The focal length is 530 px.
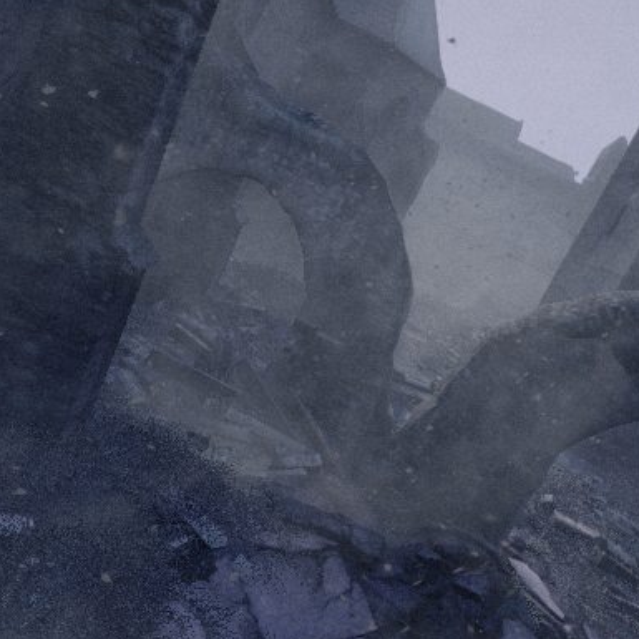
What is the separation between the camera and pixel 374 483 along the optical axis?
6743 millimetres

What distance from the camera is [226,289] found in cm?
1117

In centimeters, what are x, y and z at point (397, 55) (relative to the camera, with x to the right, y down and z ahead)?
(250, -848, 1591)

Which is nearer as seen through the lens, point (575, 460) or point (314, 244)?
point (314, 244)

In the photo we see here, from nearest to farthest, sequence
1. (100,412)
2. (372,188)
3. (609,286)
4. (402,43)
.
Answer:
(100,412) → (372,188) → (609,286) → (402,43)

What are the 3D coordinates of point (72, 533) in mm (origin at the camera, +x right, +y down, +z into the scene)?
(-1954, 1653, 4577)

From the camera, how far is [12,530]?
14.3ft

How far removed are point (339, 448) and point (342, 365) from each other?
3.96ft

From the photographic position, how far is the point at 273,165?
23.1 ft

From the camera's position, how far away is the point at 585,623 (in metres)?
6.93

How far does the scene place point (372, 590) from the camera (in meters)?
5.31

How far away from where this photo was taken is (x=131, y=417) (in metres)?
6.28

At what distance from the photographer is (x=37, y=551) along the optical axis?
4.35 meters

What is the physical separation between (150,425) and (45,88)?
3.65 meters

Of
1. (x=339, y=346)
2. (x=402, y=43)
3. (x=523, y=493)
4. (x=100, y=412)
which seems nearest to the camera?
(x=100, y=412)

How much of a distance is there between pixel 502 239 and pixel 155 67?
29987 mm

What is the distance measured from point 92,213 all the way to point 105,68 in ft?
4.04

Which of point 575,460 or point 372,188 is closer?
point 372,188

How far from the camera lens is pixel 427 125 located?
34530mm

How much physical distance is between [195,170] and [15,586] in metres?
5.23

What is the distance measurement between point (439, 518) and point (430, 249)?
26267 mm

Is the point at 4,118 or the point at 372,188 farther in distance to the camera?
the point at 372,188

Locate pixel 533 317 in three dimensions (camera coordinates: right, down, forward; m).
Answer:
(2.58, -0.05, 6.34)
